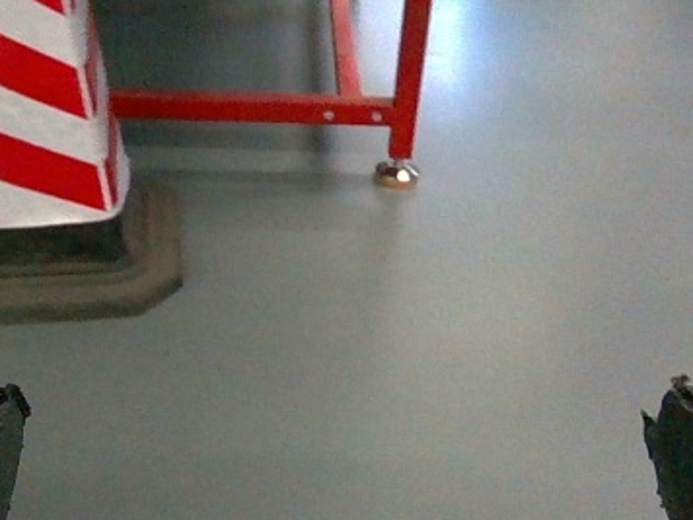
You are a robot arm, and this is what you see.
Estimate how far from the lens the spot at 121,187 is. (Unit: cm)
106.4 cm, roughly.
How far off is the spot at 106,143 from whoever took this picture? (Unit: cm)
Depth: 101.7 cm.
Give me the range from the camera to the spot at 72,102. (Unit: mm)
954 mm or so.
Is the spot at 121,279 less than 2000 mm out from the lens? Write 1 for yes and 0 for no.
1
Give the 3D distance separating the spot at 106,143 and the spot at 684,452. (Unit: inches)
roughly 39.6 in
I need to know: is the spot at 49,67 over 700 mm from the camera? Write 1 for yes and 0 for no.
1
